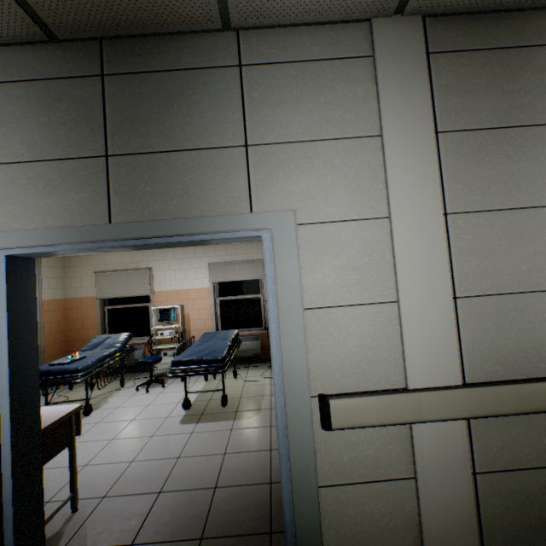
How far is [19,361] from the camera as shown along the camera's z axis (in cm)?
159

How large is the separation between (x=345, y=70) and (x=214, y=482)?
11.2 ft

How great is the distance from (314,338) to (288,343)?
15 centimetres

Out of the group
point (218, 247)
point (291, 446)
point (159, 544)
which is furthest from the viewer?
point (218, 247)

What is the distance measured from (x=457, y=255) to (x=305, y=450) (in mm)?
1392

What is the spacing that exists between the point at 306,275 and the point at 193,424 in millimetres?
3184

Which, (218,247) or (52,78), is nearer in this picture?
(52,78)

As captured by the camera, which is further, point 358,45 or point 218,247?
point 218,247

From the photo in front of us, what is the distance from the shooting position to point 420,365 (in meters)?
1.51

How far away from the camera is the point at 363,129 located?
161 cm

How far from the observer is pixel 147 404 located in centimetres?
445

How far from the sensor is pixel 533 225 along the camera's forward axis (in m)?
1.59

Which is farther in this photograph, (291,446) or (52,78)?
(52,78)

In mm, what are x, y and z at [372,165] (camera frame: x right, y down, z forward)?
(582, -632, 1599)

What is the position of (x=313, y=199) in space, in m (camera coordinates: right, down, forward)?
(0.24, -0.43, 1.59)

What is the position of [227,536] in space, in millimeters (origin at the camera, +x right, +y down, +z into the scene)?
(-329, 1896, 1967)

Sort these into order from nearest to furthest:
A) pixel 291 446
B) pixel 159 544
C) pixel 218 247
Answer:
pixel 291 446 → pixel 159 544 → pixel 218 247

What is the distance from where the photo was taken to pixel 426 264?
1.54m

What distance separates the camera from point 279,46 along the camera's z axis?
1631 mm

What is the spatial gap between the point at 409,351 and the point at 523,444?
0.83m

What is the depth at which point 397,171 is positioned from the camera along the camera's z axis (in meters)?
1.56

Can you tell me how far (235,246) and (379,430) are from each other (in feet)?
18.0

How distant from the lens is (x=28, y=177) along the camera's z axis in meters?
1.58
